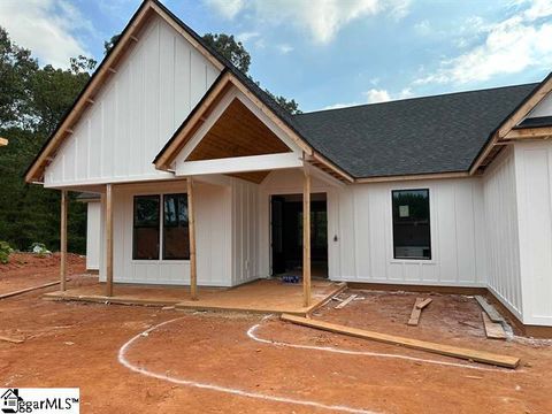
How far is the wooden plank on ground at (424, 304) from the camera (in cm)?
742.2
